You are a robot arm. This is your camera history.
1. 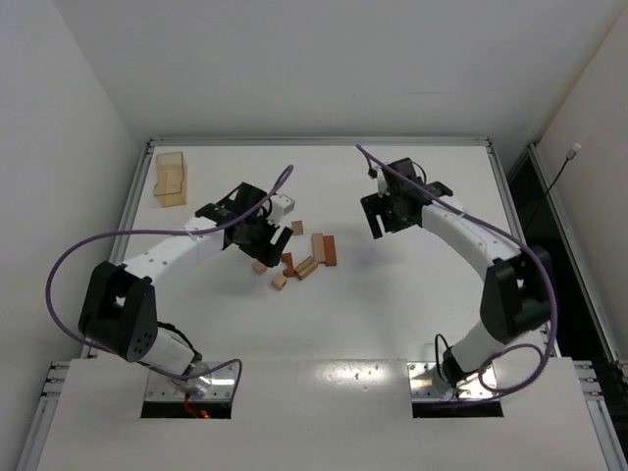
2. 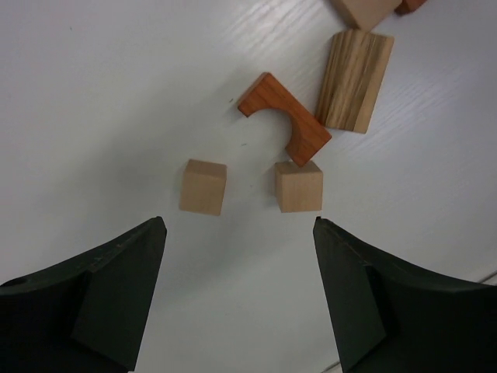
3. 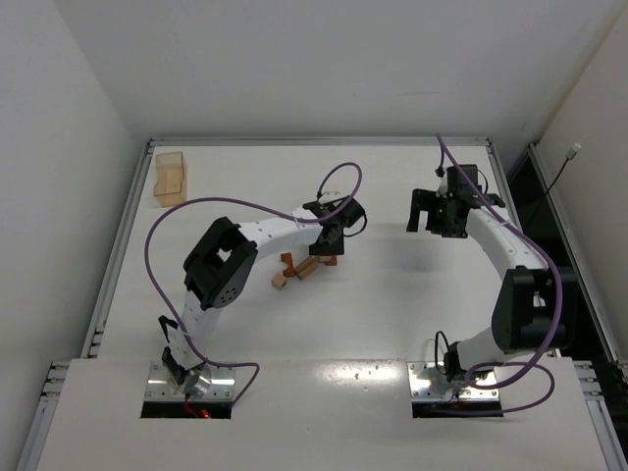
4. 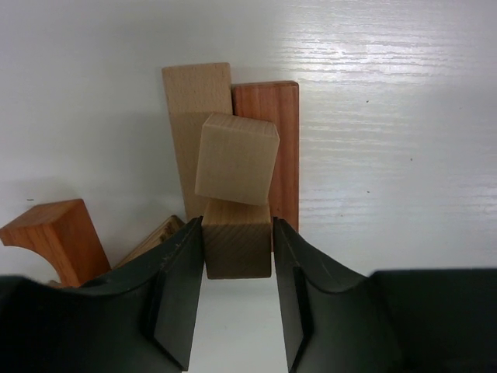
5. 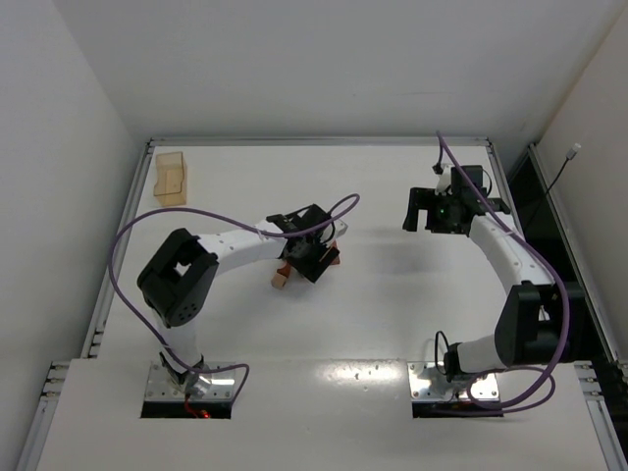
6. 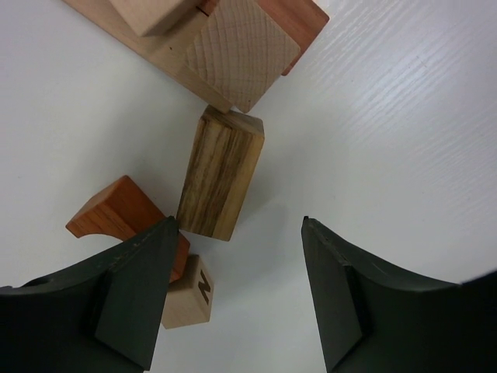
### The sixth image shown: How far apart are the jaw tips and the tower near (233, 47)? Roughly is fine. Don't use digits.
Eight centimetres

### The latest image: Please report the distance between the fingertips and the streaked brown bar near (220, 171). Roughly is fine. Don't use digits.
Three centimetres

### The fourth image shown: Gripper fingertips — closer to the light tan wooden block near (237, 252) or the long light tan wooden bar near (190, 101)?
The light tan wooden block

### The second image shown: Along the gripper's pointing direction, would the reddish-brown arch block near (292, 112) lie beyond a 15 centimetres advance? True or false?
False

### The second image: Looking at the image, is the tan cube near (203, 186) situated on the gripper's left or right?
Left

